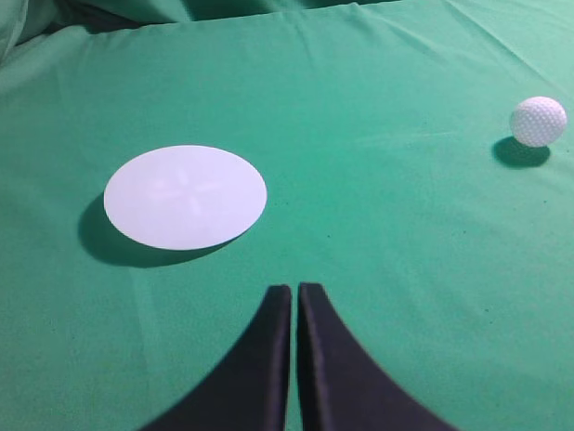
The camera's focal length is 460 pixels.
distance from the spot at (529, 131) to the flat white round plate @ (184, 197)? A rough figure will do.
Around 27 cm.
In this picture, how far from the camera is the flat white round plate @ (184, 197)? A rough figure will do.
Around 34 cm.
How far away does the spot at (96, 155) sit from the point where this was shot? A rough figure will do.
Around 40 cm.
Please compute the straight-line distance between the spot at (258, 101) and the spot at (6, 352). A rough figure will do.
Around 31 cm.
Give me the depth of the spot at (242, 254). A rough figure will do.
Around 31 cm.
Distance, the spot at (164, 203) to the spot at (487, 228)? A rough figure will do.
Around 23 cm.
